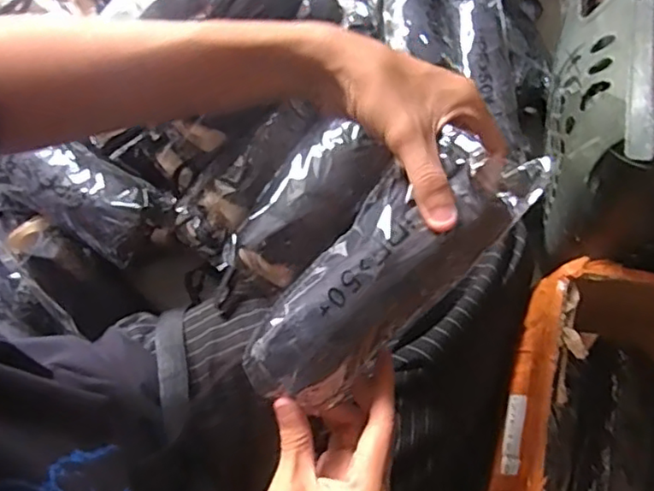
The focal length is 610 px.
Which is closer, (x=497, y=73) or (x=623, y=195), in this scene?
(x=623, y=195)

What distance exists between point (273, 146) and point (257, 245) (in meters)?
0.093

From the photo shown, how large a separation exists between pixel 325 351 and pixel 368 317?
0.033 metres

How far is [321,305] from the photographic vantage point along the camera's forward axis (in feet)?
1.146

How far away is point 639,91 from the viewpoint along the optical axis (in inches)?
13.28

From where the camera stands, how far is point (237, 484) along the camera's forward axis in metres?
0.479

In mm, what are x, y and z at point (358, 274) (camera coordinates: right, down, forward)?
(17, 16, 339)

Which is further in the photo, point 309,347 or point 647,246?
point 647,246

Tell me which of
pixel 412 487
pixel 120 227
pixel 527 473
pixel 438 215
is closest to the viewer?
pixel 438 215

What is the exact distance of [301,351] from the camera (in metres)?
0.352

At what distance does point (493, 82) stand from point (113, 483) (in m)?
0.444

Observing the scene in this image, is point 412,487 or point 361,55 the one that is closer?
point 361,55

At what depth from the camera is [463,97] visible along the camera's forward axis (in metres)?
0.348

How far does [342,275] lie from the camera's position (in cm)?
34.5

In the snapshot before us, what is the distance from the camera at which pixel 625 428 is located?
0.533 metres

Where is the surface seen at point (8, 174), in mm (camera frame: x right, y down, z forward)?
(-273, -60, 532)

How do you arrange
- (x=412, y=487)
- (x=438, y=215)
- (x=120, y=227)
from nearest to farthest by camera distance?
(x=438, y=215) < (x=412, y=487) < (x=120, y=227)

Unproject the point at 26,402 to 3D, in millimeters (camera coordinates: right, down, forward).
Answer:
(-136, 71, 281)

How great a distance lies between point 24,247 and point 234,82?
0.307 m

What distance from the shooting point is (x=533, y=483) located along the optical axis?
1.360ft

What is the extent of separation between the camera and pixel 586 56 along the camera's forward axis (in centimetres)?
39.3

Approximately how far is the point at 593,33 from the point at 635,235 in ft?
0.508

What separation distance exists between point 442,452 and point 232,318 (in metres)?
0.196
